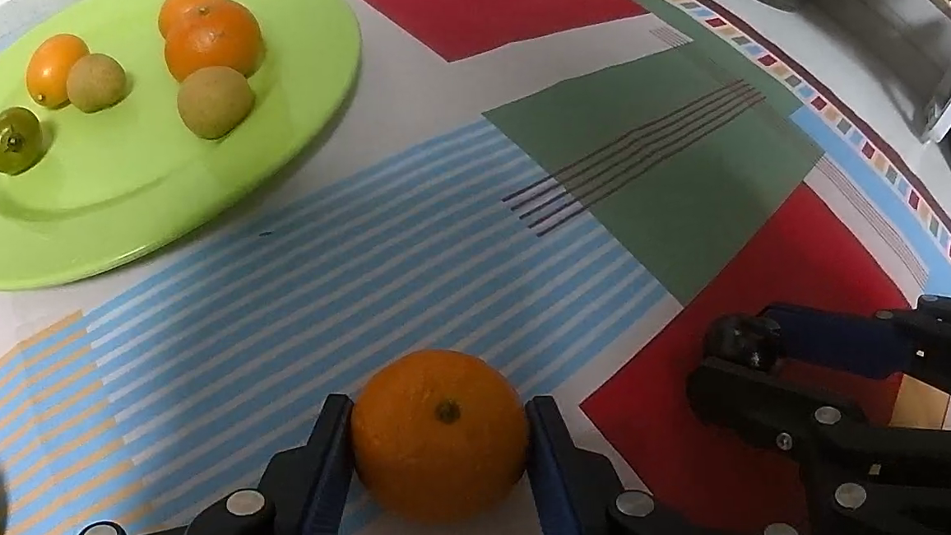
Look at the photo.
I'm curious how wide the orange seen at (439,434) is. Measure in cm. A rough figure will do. Approx. 4 centimeters
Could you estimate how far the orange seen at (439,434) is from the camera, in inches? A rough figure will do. Approx. 4 inches
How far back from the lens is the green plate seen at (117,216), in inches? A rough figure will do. Approx. 5 inches
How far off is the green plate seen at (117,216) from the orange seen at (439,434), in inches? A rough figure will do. Approx. 5 inches
